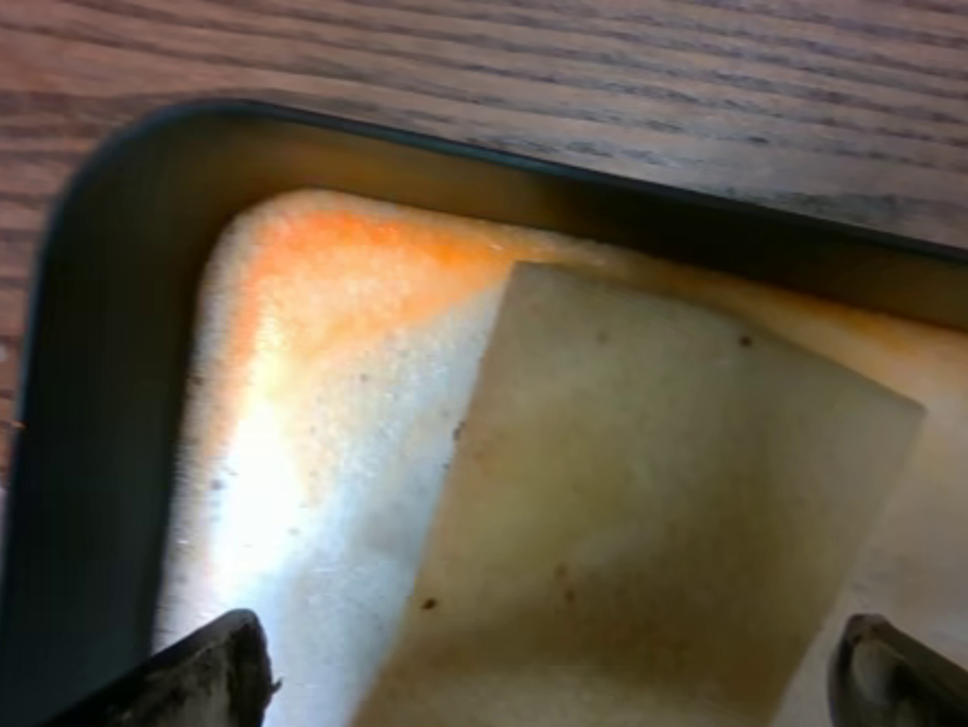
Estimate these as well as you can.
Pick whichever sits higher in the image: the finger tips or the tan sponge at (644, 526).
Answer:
the tan sponge at (644, 526)
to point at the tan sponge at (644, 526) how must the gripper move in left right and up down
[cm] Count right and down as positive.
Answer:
1.5, -0.8
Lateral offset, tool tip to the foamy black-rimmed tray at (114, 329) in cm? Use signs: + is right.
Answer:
-6.1
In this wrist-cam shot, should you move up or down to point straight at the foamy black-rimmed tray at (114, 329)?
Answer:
up
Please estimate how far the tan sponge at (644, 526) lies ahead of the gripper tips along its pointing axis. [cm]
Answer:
1.7
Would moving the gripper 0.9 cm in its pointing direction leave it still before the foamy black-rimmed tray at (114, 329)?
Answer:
yes
